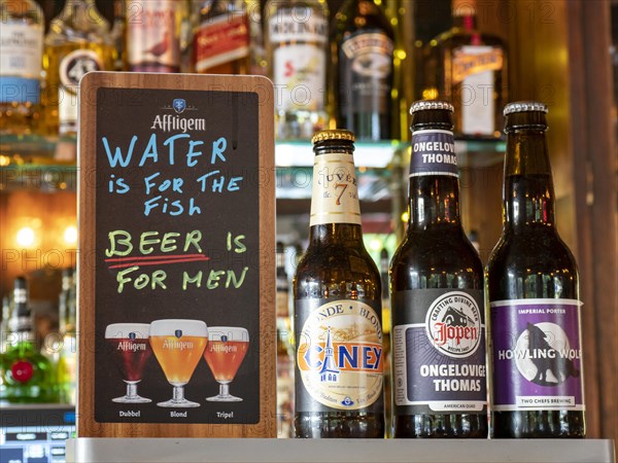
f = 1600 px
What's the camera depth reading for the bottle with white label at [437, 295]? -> The distance from the camera to the bottle with white label at [437, 295] is 1089 millimeters.
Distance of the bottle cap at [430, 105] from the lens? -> The distance between the lens and the bottle cap at [430, 105] is 1144 millimeters.
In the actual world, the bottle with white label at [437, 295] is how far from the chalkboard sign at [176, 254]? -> Measured in 3D, the distance from the bottle with white label at [437, 295] to the chalkboard sign at [176, 254] is 180 millimeters.
